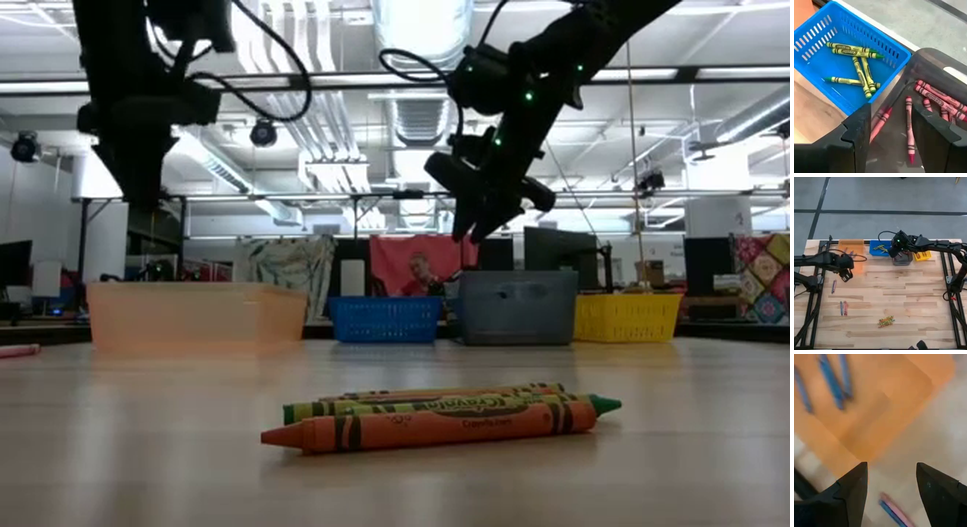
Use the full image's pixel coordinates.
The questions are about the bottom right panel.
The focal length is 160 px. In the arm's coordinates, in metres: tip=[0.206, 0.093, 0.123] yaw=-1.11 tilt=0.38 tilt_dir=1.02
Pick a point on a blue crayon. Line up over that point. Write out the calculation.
Blue crayon: pixel (892, 514)
Spot straight below the gripper: (903, 451)
Error right in the image ≈ -0.018 m
Error up in the image ≈ -0.102 m
Image right, in the arm's axes = (cos(yaw), sin(yaw)) = (cos(-1.11), sin(-1.11)) = (0.445, -0.896)
Image up, in the arm's axes = (-sin(yaw), cos(yaw)) = (0.896, 0.445)
Move = error right · image right + error up · image up = -0.018 · (0.445, -0.896) + (-0.102) · (0.896, 0.445) = (-0.099, -0.029) m
New position = tip + move = (0.206, 0.093) + (-0.099, -0.029) = (0.107, 0.064) m
Distance to move = √((-0.099)² + (-0.029)²) = 0.103 m
Lined up before the move (within 0.02 m)? 0.103 ≥ 0.02, so no
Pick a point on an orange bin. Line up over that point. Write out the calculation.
Orange bin: pixel (882, 407)
Spot straight below the gripper: (903, 451)
Error right in the image ≈ -0.032 m
Error up in the image ≈ 0.069 m
Image right, in the arm's axes = (cos(yaw), sin(yaw)) = (cos(-1.11), sin(-1.11)) = (0.445, -0.896)
Image up, in the arm's axes = (-sin(yaw), cos(yaw)) = (0.896, 0.445)
Move = error right · image right + error up · image up = -0.032 · (0.445, -0.896) + 0.069 · (0.896, 0.445) = (0.048, 0.059) m
New position = tip + move = (0.206, 0.093) + (0.048, 0.059) = (0.254, 0.152) m
Distance to move = √(0.048² + 0.059²) = 0.076 m
Lined up before the move (within 0.02 m)? 0.076 ≥ 0.02, so no
